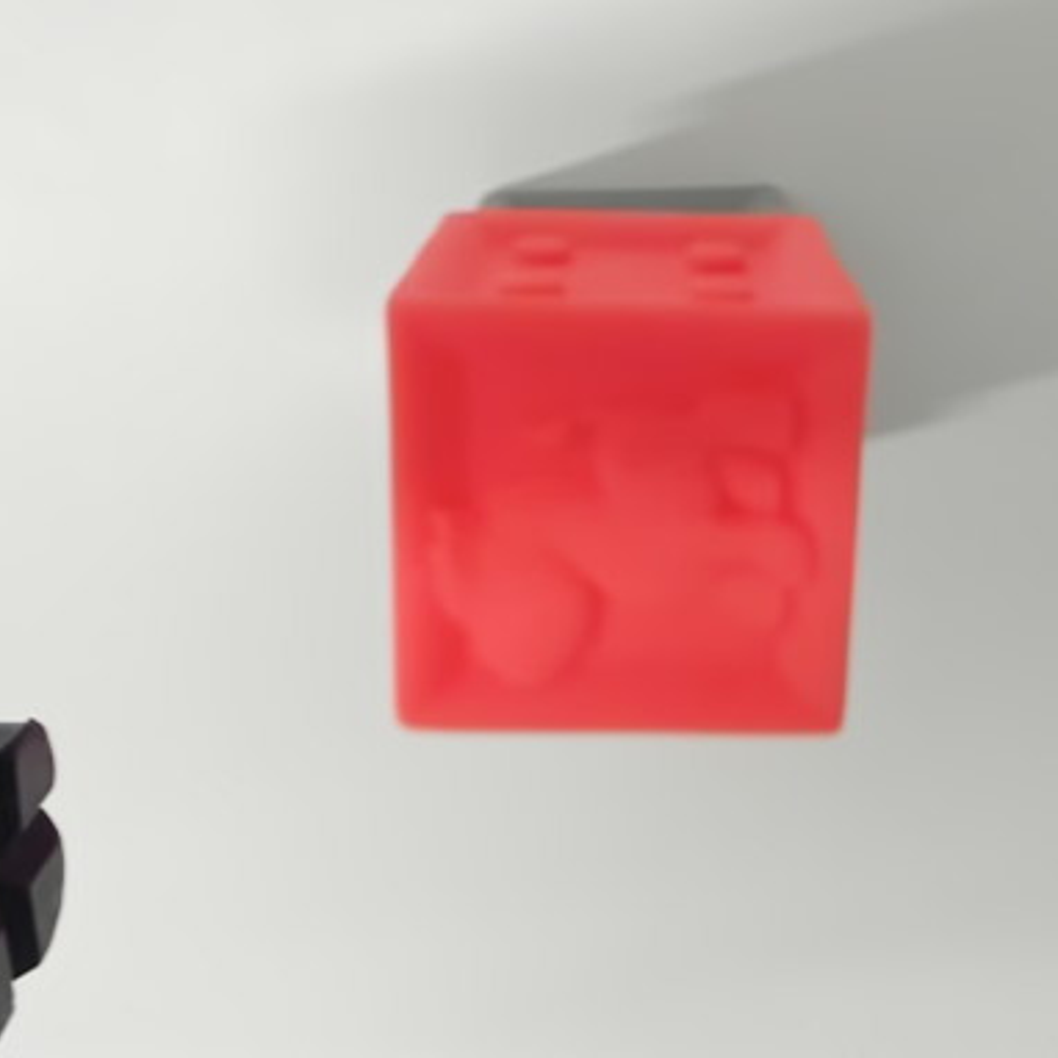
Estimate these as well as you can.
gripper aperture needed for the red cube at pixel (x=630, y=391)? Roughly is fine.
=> Close to 5cm.
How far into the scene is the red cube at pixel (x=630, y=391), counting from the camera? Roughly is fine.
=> The depth is 15cm.
